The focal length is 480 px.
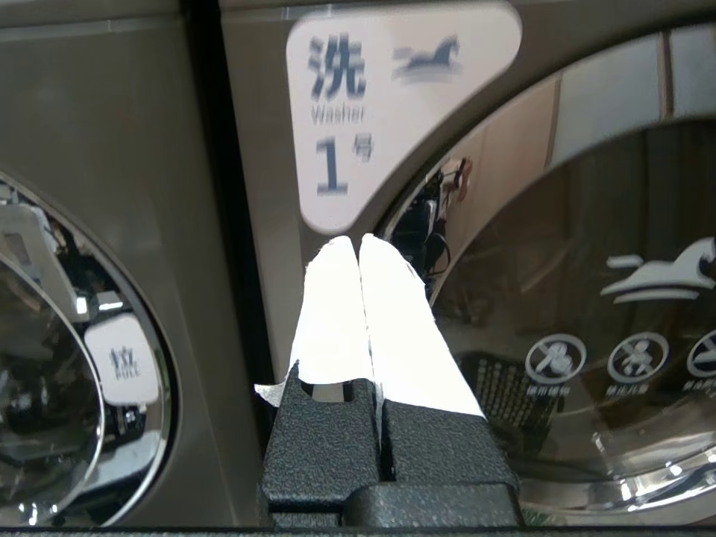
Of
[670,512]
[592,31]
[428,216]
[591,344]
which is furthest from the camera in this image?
[670,512]

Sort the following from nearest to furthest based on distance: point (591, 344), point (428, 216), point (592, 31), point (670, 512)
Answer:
1. point (592, 31)
2. point (428, 216)
3. point (591, 344)
4. point (670, 512)

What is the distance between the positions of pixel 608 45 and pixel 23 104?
1.312ft

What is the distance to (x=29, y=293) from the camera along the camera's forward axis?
410 mm

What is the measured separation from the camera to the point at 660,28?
33.1 centimetres

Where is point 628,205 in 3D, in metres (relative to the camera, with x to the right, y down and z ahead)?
(0.212, -0.050, 0.406)

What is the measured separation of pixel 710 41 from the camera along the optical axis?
1.118ft

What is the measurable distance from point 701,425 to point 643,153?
33.4cm

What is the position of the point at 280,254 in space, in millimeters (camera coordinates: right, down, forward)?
(-65, -11, 406)

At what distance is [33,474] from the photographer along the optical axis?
486mm

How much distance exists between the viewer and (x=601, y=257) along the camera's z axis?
0.427 meters

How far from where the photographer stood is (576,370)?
1.594ft

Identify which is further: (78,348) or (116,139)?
(78,348)

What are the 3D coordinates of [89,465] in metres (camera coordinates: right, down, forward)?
(-0.280, 0.205, 0.487)

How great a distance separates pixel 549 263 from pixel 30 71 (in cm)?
42.0

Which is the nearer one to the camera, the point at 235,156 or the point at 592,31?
the point at 592,31

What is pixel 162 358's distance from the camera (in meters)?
0.450

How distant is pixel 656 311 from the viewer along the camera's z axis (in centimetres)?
46.5

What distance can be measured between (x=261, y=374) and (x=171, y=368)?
0.309 ft

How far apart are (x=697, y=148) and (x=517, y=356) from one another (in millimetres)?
217

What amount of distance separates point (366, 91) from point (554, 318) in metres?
0.263

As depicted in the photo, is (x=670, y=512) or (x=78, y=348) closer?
(x=78, y=348)

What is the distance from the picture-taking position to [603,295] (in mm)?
447
